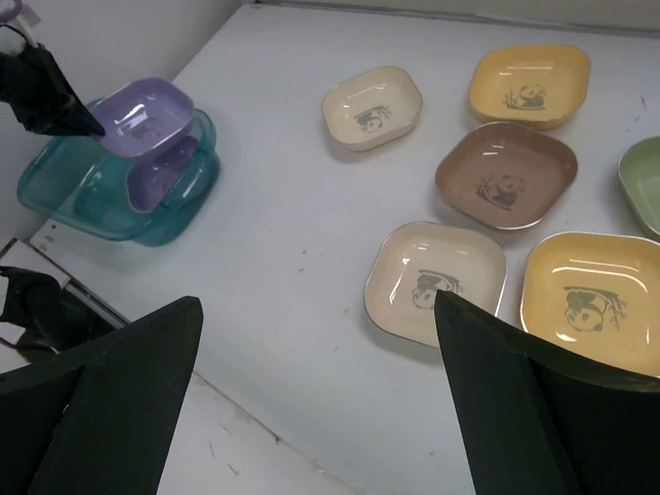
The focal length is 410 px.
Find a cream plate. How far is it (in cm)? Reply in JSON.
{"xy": [425, 258], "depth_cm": 49.7}
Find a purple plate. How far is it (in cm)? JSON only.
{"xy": [147, 116], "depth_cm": 63.1}
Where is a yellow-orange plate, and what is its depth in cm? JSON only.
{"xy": [532, 85], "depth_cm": 56.8}
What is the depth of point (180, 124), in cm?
61.8
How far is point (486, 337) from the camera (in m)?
0.100
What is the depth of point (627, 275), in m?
0.415
